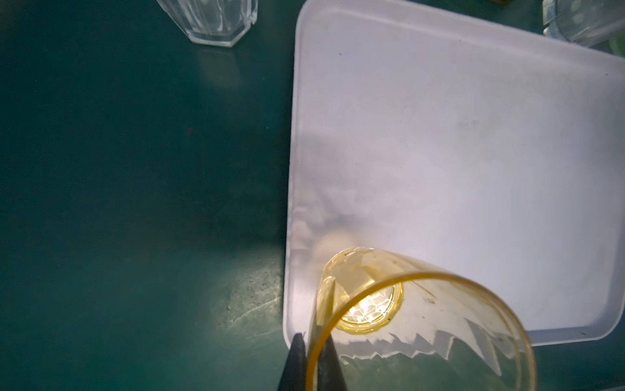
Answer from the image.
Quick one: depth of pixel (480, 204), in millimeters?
210 millimeters

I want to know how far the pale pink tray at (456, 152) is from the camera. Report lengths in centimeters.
20 centimeters

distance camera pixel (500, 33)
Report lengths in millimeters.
192 millimeters

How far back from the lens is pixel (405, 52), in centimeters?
18 centimeters

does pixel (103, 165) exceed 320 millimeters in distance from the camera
No

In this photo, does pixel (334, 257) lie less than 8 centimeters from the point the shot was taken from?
No

